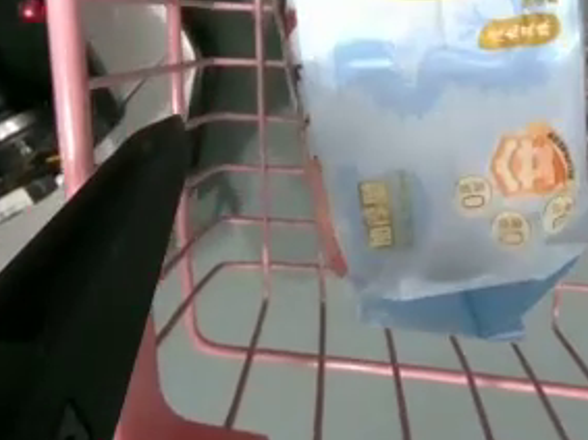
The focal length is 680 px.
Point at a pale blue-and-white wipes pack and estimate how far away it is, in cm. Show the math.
Location: (429, 38)
Edges: (298, 70), (585, 53)
Span in pixels = √((585 - 298)² + (70 - 53)²) = 288 px
True span ≈ 7.1 cm
Distance = focal length × true span / span in pixels = 680 × 7.1 / 288 = 16.8 cm
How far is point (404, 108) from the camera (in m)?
0.170
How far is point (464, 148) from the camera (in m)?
0.172
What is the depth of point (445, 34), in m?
0.165
